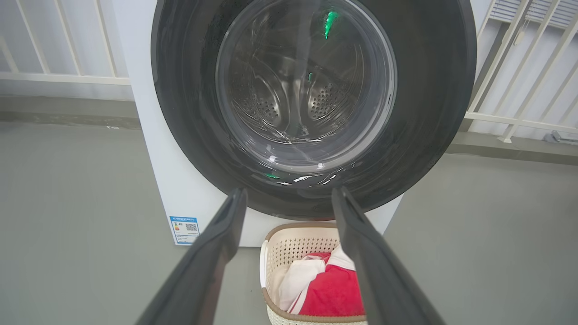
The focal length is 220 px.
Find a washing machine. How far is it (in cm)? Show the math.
Position in the image: (334, 63)
Edges: (141, 123), (459, 123)
Apparent size = 459 - 141 = 318 px
Physical size ≈ 60.6 cm
Depth = focal length · physical size / apparent size = 220 · 60.6 / 318 = 41.9 cm
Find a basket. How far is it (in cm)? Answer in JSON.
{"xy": [295, 239], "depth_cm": 60.4}
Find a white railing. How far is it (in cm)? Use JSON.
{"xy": [510, 118], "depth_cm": 152.6}
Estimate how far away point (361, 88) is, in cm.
44.4
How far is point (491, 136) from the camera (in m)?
1.599
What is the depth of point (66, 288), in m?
0.452
